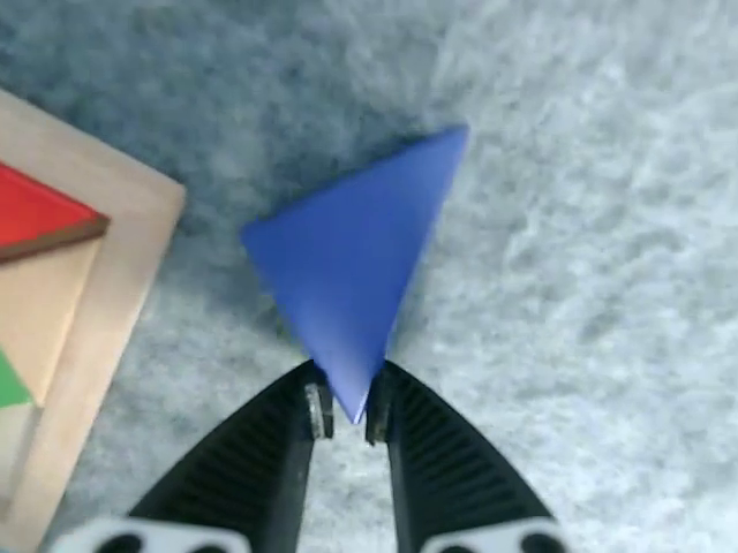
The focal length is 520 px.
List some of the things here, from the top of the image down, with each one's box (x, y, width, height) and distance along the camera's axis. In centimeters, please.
1. wooden puzzle tray: [0, 91, 184, 462], 10.2 cm
2. red triangle block: [0, 164, 110, 99], 10.0 cm
3. green triangle block: [0, 350, 31, 58], 11.8 cm

